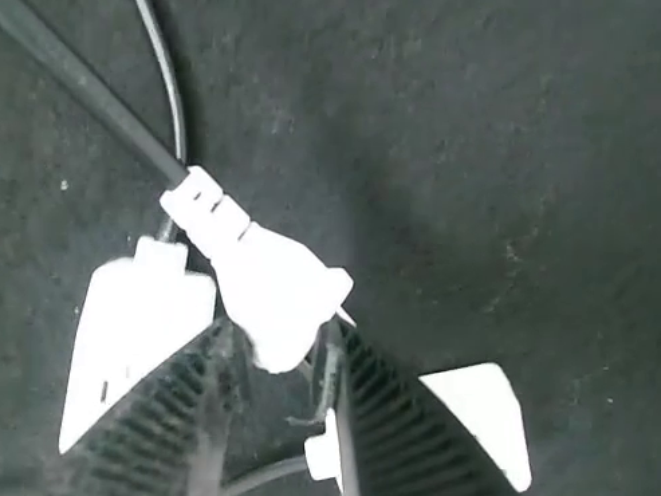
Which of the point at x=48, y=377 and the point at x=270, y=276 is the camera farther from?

point at x=48, y=377

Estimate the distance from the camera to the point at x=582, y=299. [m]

0.162

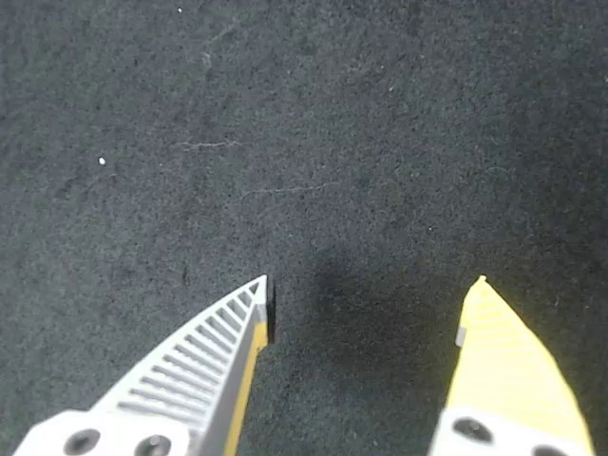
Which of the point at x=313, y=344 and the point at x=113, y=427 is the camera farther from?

point at x=313, y=344

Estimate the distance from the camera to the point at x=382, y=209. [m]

0.144

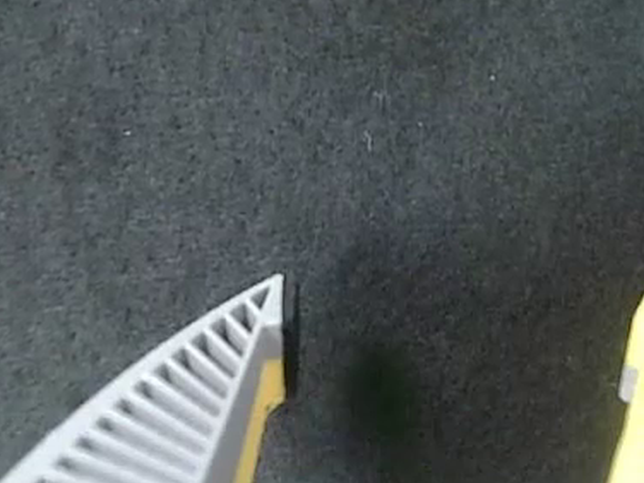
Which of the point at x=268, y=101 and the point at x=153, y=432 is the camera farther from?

point at x=268, y=101

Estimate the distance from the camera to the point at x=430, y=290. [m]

0.139

